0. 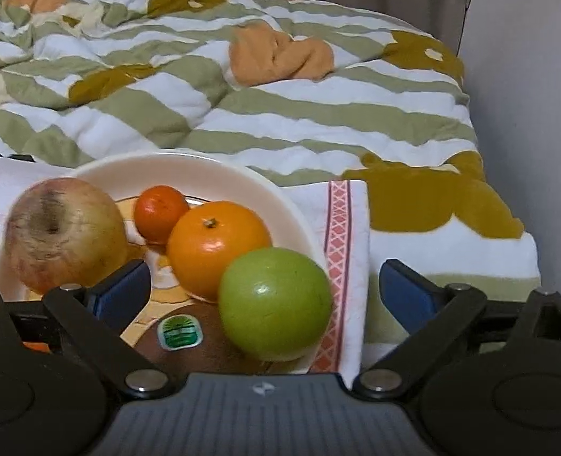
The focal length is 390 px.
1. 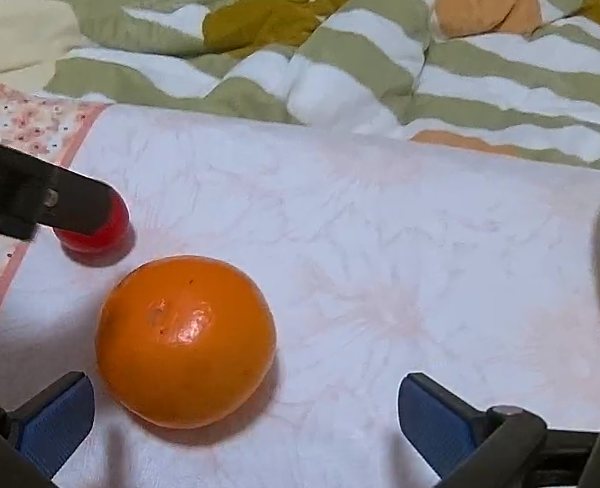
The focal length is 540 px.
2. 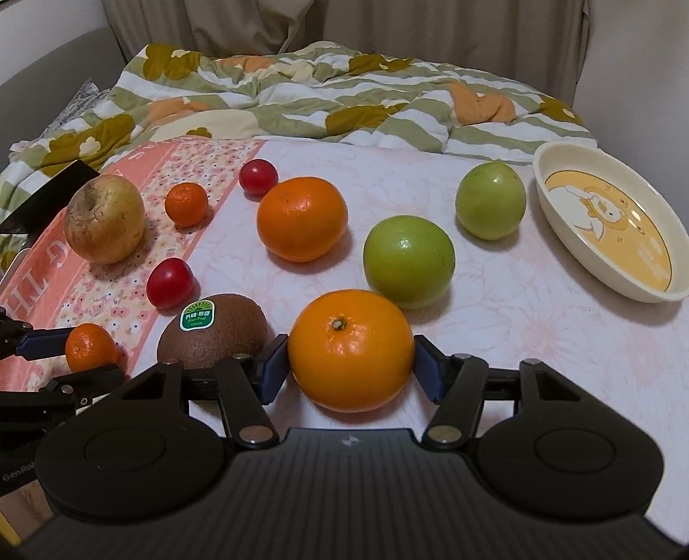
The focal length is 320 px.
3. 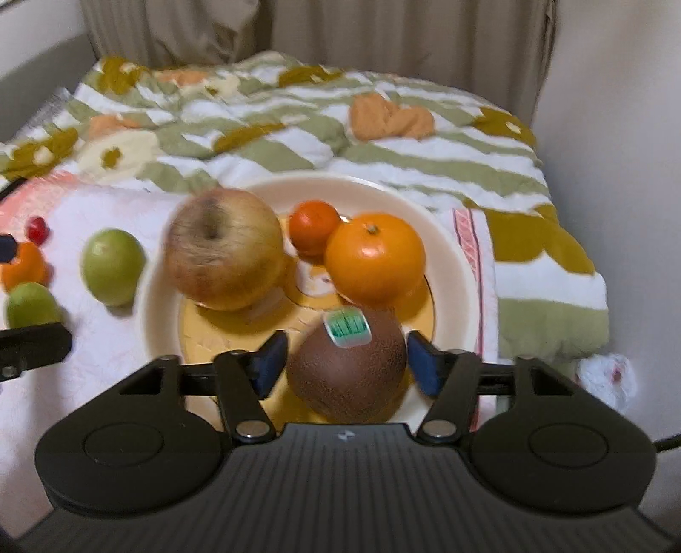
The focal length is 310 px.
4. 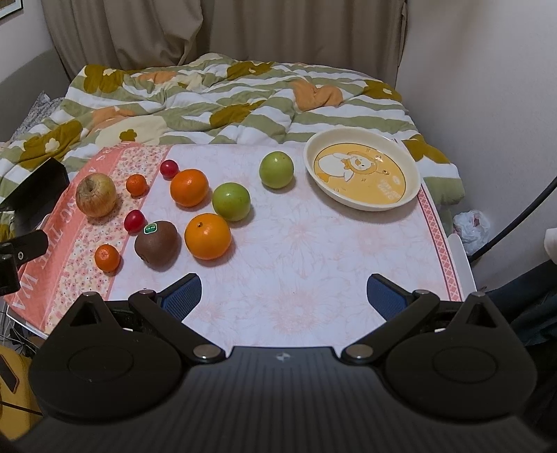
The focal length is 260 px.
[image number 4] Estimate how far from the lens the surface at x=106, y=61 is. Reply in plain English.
The camera is separated from the surface at x=106, y=61 by 111.9 cm.
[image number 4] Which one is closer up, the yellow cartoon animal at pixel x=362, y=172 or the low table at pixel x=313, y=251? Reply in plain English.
Depth-wise, of the yellow cartoon animal at pixel x=362, y=172 and the low table at pixel x=313, y=251, the nearer is the low table.
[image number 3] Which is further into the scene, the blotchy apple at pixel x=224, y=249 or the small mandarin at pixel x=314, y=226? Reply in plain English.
Checking the blotchy apple at pixel x=224, y=249 against the small mandarin at pixel x=314, y=226, the farther from the camera turns out to be the small mandarin.
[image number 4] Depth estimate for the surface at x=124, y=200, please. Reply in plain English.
From the lens, the surface at x=124, y=200 is about 37.8 cm away.
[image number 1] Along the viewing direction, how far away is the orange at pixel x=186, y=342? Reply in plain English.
The camera sees the orange at pixel x=186, y=342 at a depth of 15.7 cm.
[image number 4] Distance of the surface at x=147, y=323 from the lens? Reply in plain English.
Looking through the camera, the surface at x=147, y=323 is about 7.1 cm away.
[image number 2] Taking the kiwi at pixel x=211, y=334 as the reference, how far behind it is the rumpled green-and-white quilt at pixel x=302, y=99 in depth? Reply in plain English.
Subtracting the depth of the kiwi at pixel x=211, y=334 from that of the rumpled green-and-white quilt at pixel x=302, y=99 gives 60.9 cm.
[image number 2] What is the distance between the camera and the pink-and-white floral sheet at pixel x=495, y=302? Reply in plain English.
The distance from the camera to the pink-and-white floral sheet at pixel x=495, y=302 comes out to 18.8 cm.
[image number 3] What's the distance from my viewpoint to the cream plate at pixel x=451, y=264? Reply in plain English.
The distance from the camera to the cream plate at pixel x=451, y=264 comes out to 18.9 cm.
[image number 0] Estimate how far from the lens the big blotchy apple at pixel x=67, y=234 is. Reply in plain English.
From the lens, the big blotchy apple at pixel x=67, y=234 is about 18.1 cm away.
